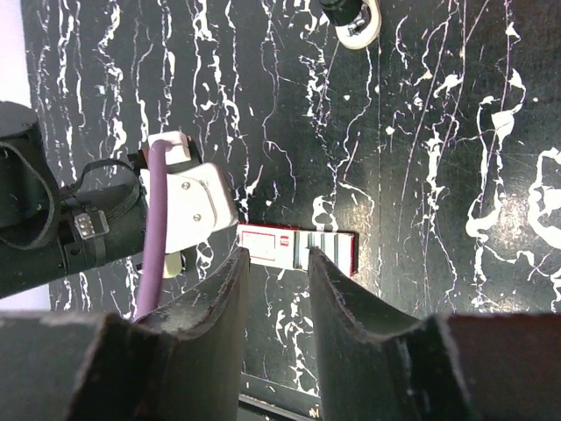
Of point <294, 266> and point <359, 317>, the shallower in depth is point <359, 317>.
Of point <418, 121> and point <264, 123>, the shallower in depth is point <418, 121>.
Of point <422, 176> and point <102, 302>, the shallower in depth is point <422, 176>.
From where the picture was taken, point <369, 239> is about 30.2 cm away.
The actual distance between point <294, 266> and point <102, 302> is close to 35.6 cm.
